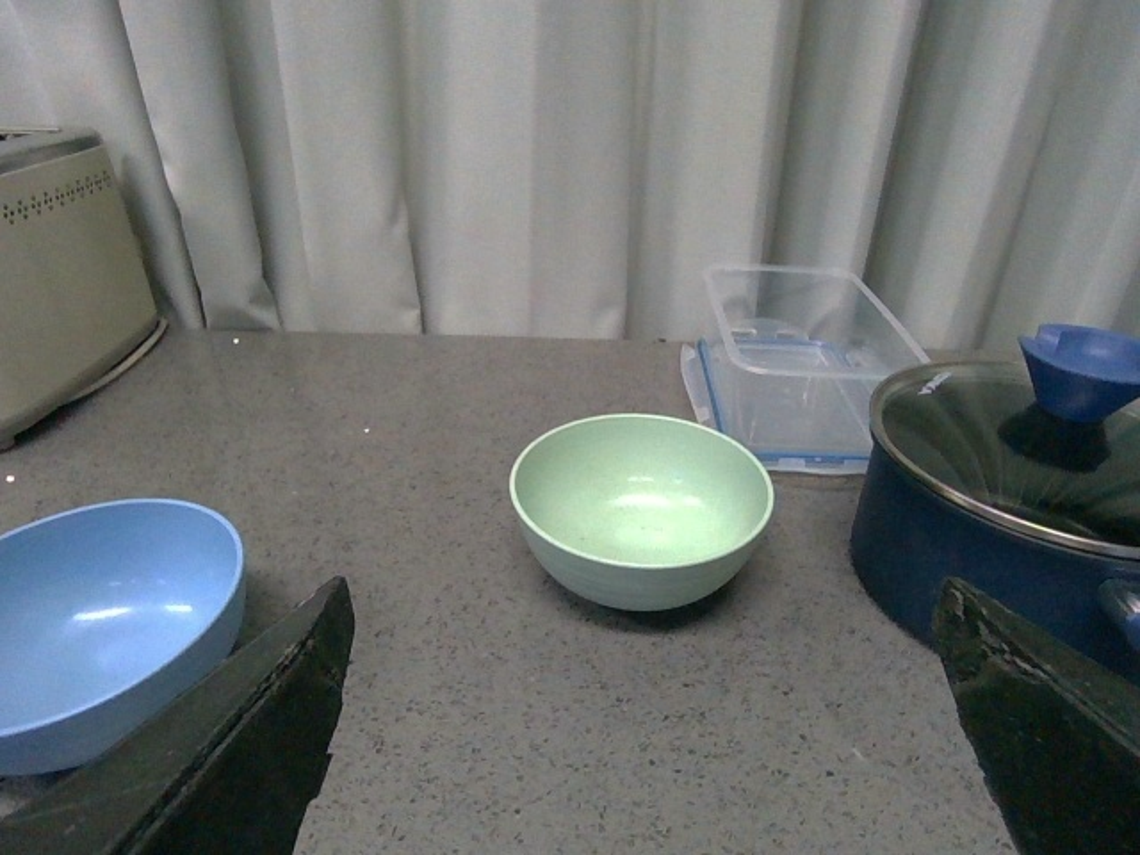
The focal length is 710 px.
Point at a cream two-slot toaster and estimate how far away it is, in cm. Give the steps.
Pixel: (77, 303)
Edges: (82, 129), (82, 392)
Size in the image = 392 - 129 = 263 px
Actual size ≈ 21.6 cm
Distance = focal length × actual size / size in the image = 710 × 21.6 / 263 = 58.3 cm
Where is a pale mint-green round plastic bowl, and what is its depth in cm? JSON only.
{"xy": [643, 508], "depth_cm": 43.3}
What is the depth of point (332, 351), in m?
0.684
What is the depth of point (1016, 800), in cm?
8.5
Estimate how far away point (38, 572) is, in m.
0.356
